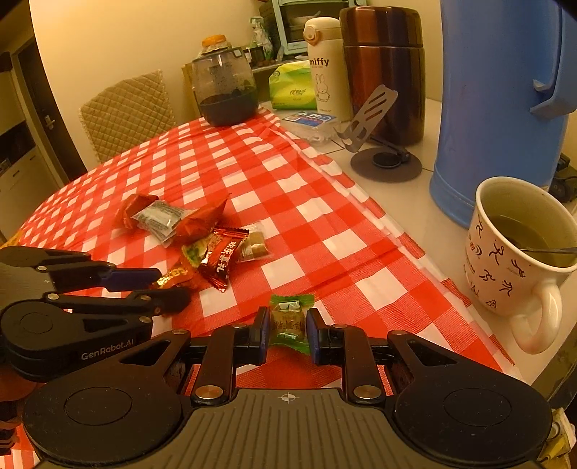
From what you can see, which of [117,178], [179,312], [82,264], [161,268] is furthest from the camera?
[117,178]

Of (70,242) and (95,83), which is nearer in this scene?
(70,242)

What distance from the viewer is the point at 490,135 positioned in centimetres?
14.7

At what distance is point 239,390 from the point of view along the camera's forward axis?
0.191 feet

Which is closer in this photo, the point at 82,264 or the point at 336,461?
the point at 336,461

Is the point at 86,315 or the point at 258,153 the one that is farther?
the point at 258,153

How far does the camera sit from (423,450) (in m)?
0.04

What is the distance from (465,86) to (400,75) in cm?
14.9

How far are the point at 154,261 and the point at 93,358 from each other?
0.529 ft

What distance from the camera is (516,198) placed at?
0.465 feet

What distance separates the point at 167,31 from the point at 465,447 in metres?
1.54

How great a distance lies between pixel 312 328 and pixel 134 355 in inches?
2.81

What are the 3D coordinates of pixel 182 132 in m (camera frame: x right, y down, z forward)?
(-0.242, -0.268, 0.547)

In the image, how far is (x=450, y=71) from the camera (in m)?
0.15

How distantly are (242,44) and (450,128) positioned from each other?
4.375 feet

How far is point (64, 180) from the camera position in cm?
233.4

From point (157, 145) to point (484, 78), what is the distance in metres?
0.60

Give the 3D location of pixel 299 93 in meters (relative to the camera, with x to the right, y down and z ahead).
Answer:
(0.025, -0.317, 0.484)

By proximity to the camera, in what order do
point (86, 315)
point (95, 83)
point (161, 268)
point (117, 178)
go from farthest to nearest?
point (95, 83), point (117, 178), point (161, 268), point (86, 315)

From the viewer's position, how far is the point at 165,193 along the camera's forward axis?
1.113 ft

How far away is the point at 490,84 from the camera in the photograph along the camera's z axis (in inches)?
4.80

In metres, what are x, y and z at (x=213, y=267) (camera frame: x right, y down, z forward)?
(-0.059, 0.015, 0.209)

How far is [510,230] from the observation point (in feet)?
0.49
